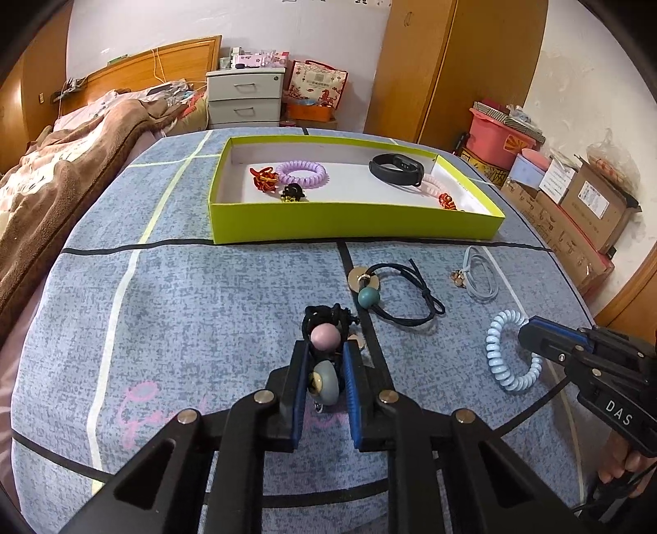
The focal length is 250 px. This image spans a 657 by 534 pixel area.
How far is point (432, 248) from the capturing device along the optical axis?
0.20 metres

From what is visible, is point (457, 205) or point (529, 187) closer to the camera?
point (457, 205)

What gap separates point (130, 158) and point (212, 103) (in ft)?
2.50

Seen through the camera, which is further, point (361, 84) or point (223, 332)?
point (361, 84)

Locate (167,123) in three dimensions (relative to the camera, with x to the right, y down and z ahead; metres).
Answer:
(-0.620, -0.628, 0.704)

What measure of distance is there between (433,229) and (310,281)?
118 millimetres

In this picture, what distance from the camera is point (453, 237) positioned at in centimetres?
21.3

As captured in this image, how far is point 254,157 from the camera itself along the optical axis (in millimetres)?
253

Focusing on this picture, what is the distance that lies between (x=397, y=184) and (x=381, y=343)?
190 mm

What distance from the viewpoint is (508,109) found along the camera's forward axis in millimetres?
696

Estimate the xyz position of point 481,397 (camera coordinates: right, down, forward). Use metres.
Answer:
(0.094, 0.068, 0.119)

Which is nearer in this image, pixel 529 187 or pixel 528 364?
pixel 528 364

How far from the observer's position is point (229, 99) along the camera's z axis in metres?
0.95

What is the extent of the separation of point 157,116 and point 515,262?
129.1 centimetres

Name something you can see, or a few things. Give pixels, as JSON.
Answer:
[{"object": "grey charm hair tie", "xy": [324, 384]}, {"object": "purple spiral tie", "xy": [302, 173]}]

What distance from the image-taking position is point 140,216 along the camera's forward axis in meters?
0.18

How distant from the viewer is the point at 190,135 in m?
0.31

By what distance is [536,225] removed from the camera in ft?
1.71
